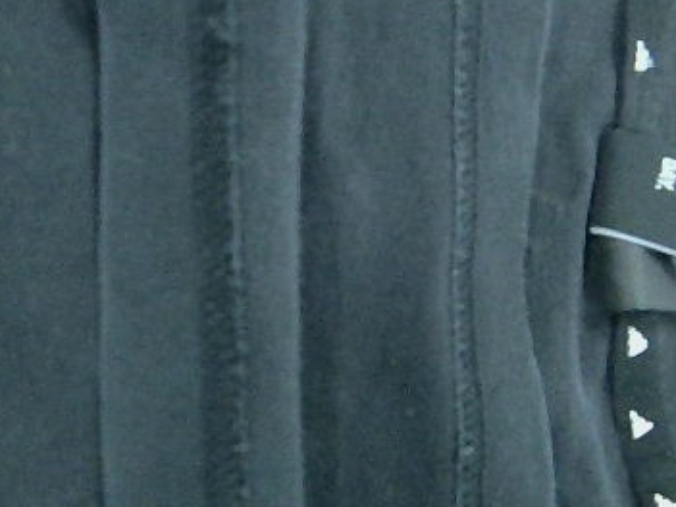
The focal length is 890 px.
Depth of pixel column 424, row 193 from the viewer? Answer in a sentence. -> The depth at pixel column 424, row 193 is 0.159 meters.
Need depth of pixel column 343, row 130 from the camera. Answer in a sentence. -> From the lens, pixel column 343, row 130 is about 0.154 meters away.
I'd like the distance from the camera to pixel column 519, row 49. Answer in a sentence. -> Looking through the camera, pixel column 519, row 49 is about 0.167 meters away.
